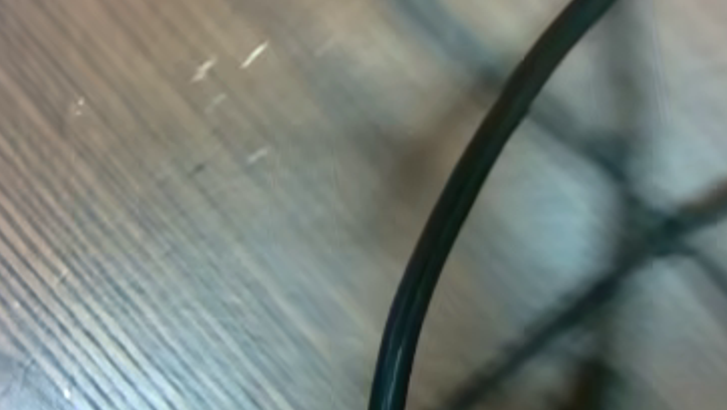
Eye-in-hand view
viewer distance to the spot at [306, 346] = 5 inches
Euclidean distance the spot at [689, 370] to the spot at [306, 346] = 3 inches
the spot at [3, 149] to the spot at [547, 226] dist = 5 inches
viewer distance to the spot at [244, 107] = 5 inches
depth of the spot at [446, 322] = 5 inches
